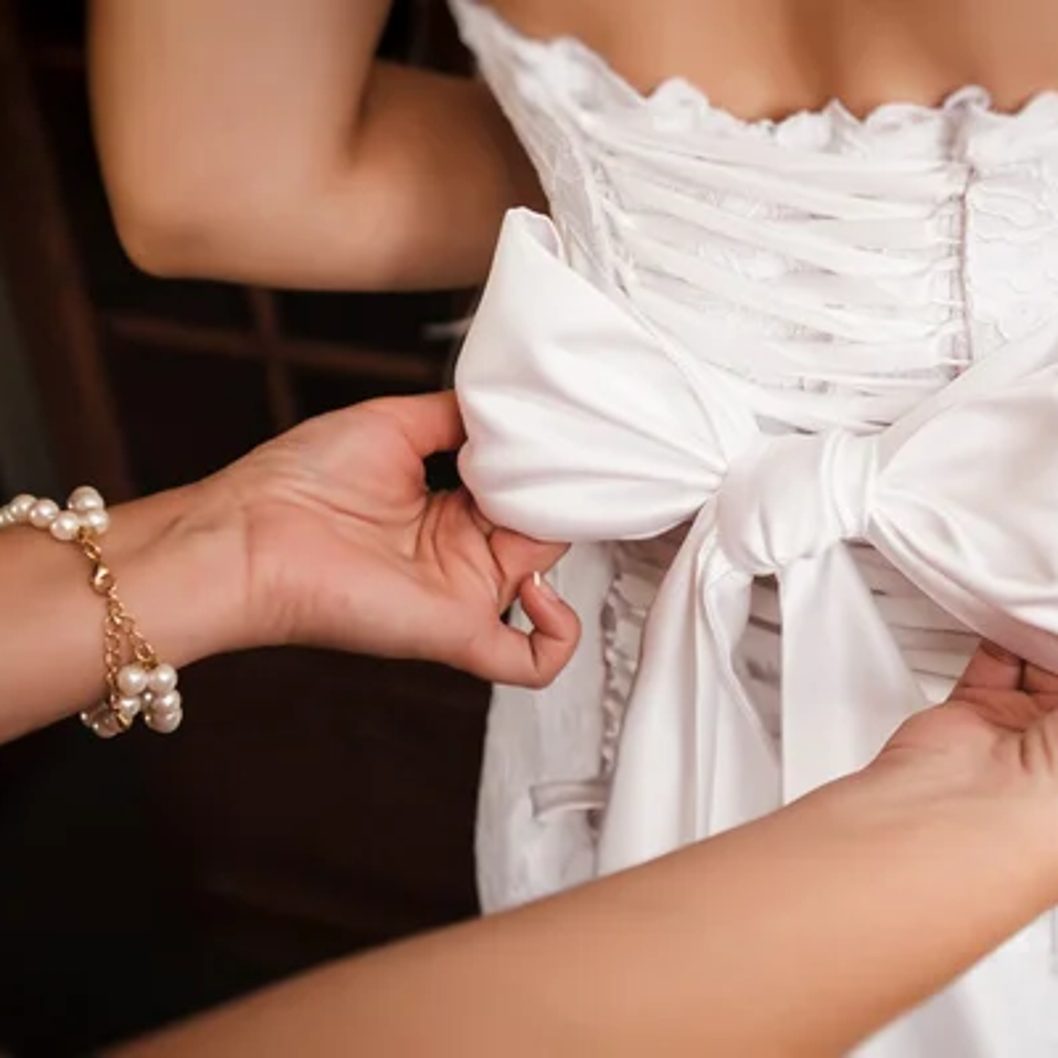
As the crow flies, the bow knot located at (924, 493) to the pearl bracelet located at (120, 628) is 25.9 cm.
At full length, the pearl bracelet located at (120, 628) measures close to 8.0 cm.
